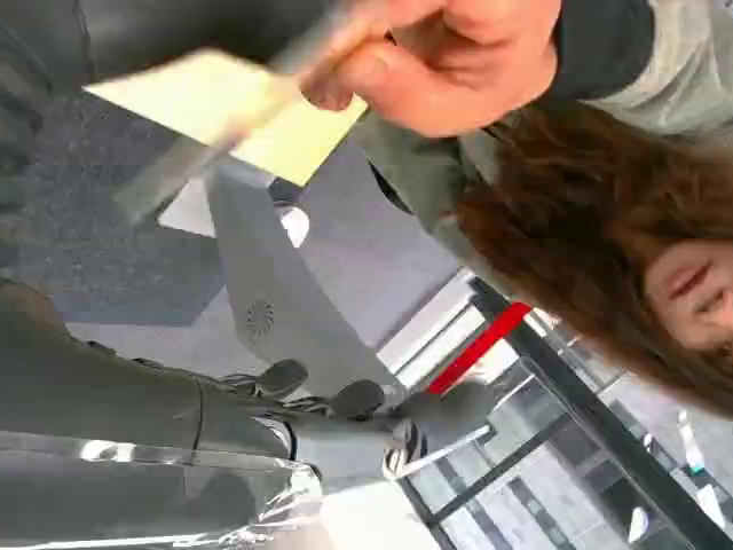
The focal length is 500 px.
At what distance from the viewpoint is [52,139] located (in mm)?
1155

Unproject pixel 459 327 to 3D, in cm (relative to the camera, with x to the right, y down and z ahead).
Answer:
(77.1, 43.2, 411.6)

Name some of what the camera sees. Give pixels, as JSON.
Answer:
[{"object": "card", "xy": [238, 114]}]

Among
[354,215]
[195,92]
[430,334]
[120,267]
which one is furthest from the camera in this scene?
[430,334]

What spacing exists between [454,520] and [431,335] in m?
1.34

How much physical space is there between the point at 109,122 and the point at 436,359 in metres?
3.60

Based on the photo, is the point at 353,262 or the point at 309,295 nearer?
the point at 309,295

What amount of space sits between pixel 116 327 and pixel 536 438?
267.5 centimetres

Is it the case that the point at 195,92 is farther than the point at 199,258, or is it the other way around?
the point at 199,258

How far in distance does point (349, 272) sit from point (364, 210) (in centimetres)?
44.4

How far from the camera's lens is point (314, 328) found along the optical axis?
1249mm

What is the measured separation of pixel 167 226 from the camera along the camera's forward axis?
1591 mm

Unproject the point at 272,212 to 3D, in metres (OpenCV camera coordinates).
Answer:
(-0.299, -0.197, 1.565)

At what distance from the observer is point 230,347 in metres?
2.42

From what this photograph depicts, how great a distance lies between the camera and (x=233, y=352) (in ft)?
8.12

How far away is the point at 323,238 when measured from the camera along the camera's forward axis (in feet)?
7.20

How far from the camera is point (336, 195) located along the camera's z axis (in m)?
2.02

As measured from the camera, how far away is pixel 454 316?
386.2 centimetres
